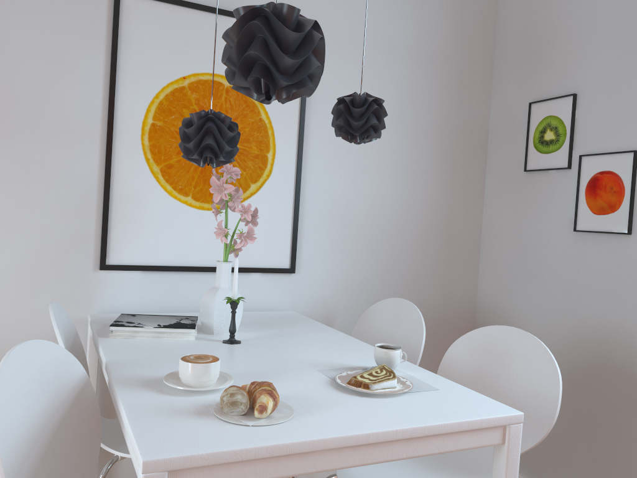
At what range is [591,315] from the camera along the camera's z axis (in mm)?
2251

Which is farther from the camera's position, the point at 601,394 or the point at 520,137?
the point at 520,137

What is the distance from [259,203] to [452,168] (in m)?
1.04

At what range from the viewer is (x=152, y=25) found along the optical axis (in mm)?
2095

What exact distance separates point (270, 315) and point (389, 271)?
2.21ft

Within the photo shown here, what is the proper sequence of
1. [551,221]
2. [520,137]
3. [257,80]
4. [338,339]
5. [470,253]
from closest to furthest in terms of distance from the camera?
[257,80] → [338,339] → [551,221] → [520,137] → [470,253]

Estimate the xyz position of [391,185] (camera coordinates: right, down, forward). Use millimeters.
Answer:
(422, -224, 2595)

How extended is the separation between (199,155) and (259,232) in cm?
86

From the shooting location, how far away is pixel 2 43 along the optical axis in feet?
6.23

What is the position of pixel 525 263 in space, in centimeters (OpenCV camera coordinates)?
(104, 14, 257)

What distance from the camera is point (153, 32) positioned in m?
2.10

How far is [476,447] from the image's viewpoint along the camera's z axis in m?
1.19

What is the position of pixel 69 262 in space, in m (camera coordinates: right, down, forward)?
(-0.85, 0.11, 2.02)

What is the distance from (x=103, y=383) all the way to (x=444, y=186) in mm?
1781

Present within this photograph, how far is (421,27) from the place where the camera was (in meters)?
2.62

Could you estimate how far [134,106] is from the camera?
208cm

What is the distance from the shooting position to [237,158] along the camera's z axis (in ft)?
7.42

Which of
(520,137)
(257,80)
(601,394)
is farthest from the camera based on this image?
(520,137)

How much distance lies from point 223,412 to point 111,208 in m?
1.20

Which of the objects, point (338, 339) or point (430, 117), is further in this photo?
point (430, 117)

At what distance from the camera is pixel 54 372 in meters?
1.27

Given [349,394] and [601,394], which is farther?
[601,394]

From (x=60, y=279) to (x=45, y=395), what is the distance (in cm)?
88
